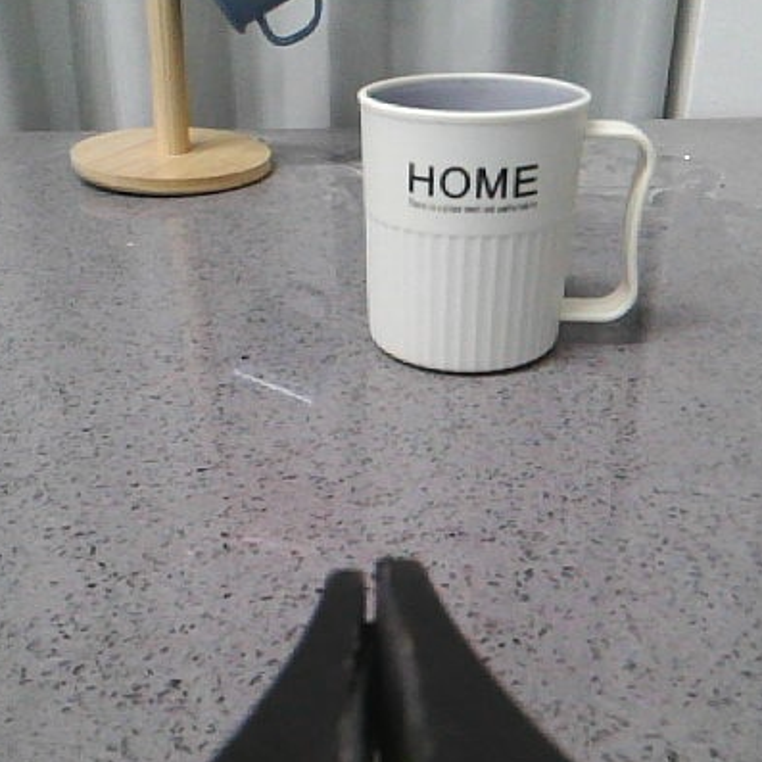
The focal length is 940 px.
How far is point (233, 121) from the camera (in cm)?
71.4
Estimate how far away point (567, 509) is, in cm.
26.7
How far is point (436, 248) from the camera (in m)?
0.316
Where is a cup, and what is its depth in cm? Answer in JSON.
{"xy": [473, 154], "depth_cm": 29.8}
